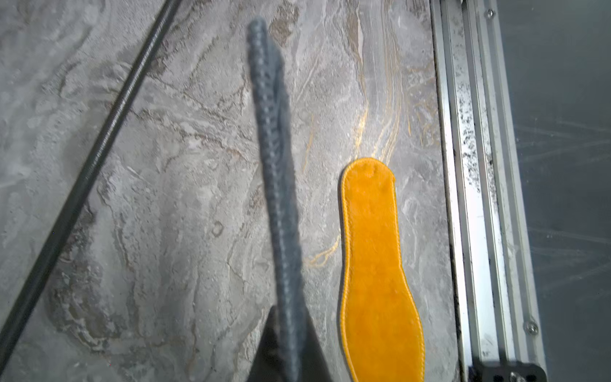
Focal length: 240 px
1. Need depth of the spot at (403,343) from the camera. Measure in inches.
9.8 inches from the camera.
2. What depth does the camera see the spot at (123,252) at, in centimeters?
I'd say 22.2 centimeters.
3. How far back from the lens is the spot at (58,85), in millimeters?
Roughly 230 millimeters from the viewpoint.
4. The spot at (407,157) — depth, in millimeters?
I'd say 283 millimeters.
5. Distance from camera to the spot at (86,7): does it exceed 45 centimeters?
No
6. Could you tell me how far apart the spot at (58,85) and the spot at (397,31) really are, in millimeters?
Estimated: 383 millimeters.
